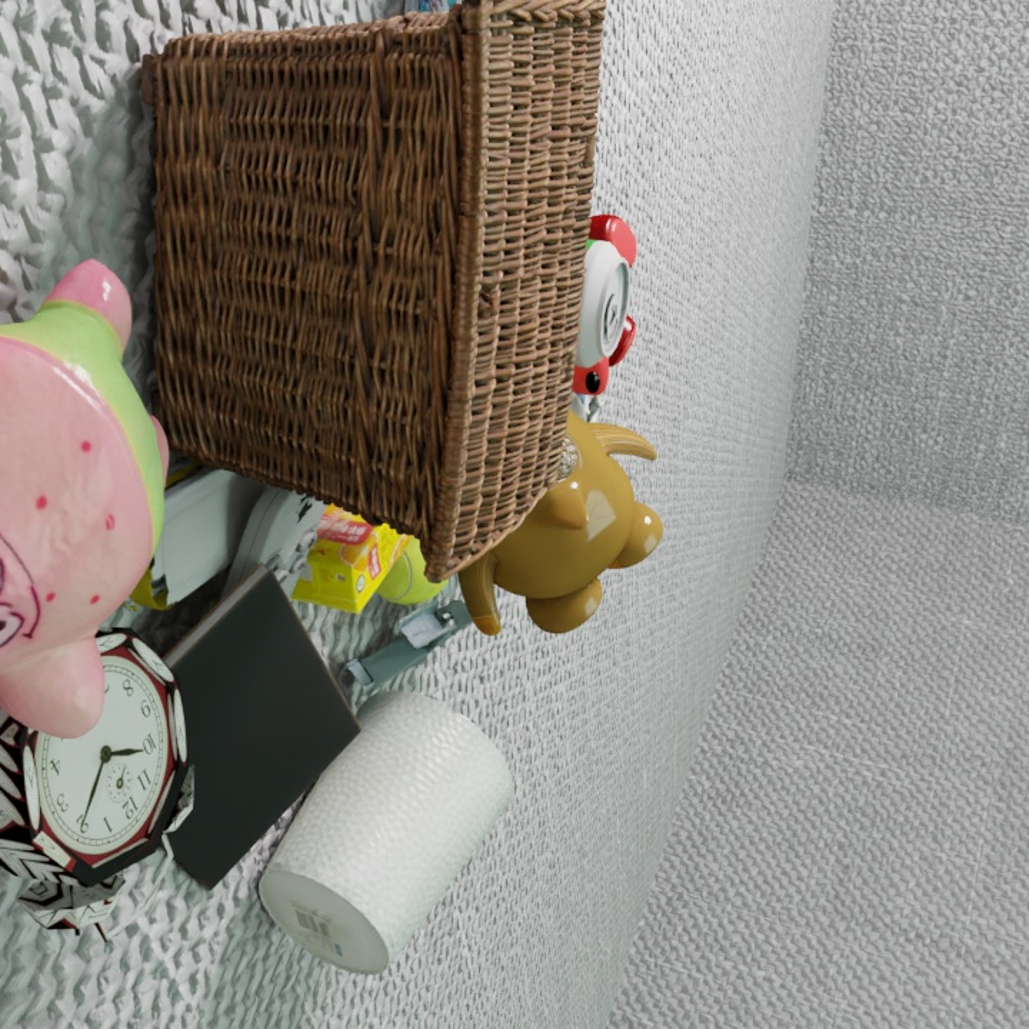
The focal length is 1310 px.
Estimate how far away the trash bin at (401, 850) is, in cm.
93.4
